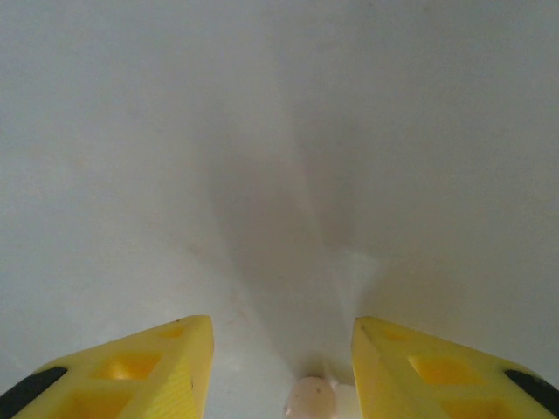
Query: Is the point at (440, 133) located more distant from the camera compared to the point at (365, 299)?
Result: No
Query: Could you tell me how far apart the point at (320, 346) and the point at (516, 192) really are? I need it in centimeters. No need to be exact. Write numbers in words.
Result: Seven centimetres
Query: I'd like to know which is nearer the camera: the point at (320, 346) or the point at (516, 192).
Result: The point at (516, 192)
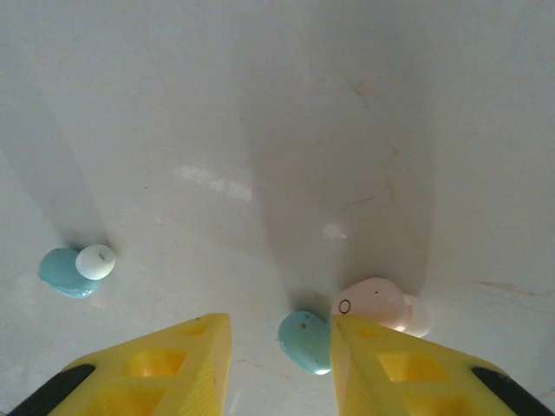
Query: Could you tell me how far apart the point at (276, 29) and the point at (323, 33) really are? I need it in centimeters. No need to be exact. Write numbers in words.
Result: One centimetre
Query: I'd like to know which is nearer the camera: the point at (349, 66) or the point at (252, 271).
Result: The point at (349, 66)
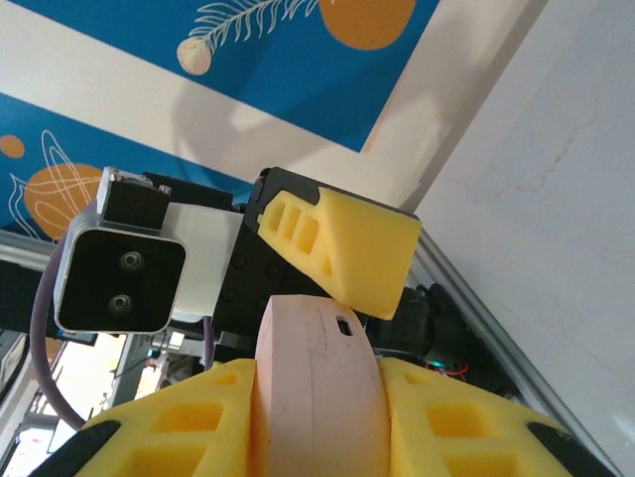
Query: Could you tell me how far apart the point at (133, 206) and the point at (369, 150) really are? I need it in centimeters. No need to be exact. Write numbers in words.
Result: Fifty-nine centimetres
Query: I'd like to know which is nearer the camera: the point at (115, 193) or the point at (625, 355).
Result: The point at (115, 193)
